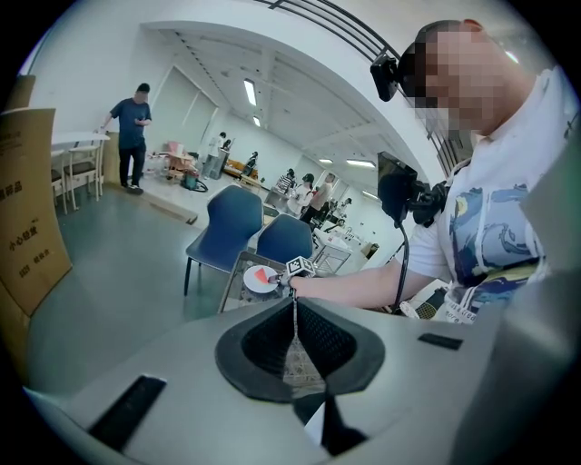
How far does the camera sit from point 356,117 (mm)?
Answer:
1938 mm.
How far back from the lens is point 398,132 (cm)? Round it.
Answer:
133 cm.
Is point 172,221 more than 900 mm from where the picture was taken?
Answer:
Yes.
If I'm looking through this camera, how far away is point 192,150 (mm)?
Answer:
4160 mm.
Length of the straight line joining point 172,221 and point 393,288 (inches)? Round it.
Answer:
85 in.
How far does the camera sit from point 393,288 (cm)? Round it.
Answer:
32 cm.
